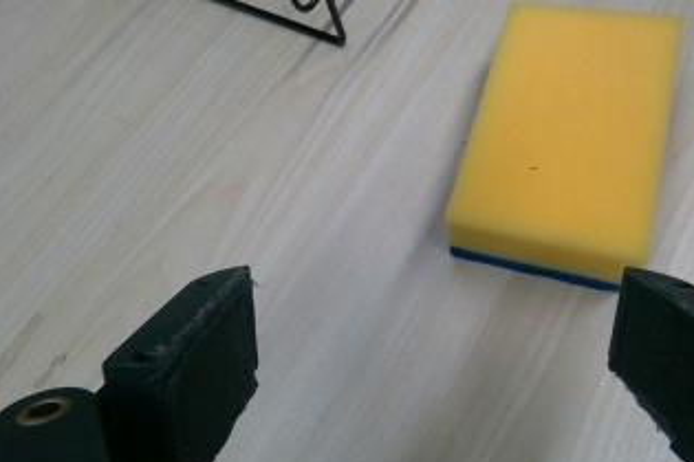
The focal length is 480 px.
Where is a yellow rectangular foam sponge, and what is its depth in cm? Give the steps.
Pixel: (556, 188)
Opposite edges: (472, 128), (662, 156)
Size in pixels = sqrt((662 - 472)**2 + (156 - 128)**2) = 192 px
True size ~ 6.8 cm
Depth = focal length * true size / size in pixels = 480 * 6.8 / 192 = 17.0 cm
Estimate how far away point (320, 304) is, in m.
0.20
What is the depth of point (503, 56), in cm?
19.3
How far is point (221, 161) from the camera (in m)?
0.24
